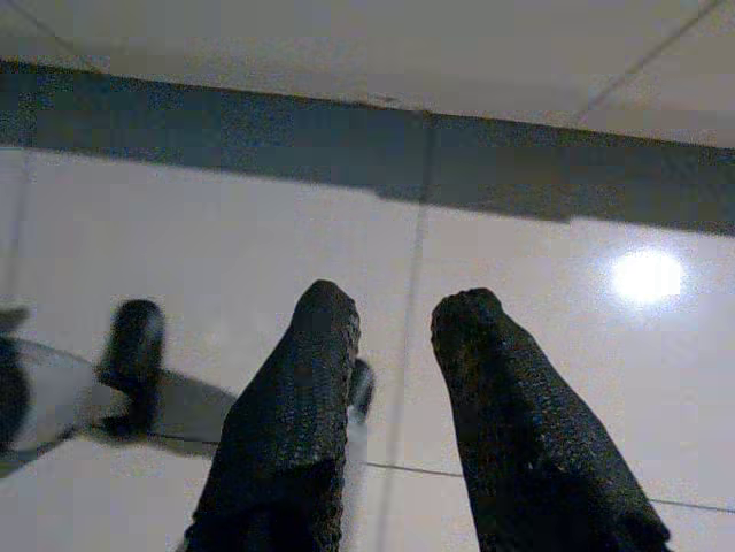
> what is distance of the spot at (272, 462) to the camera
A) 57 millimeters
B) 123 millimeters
A
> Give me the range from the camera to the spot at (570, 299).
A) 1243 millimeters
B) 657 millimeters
B
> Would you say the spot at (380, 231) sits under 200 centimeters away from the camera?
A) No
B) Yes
B
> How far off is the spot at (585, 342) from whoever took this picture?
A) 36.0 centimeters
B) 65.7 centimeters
B
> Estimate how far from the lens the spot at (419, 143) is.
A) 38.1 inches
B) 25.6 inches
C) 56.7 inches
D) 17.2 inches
B
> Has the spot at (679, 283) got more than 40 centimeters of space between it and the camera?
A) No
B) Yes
B
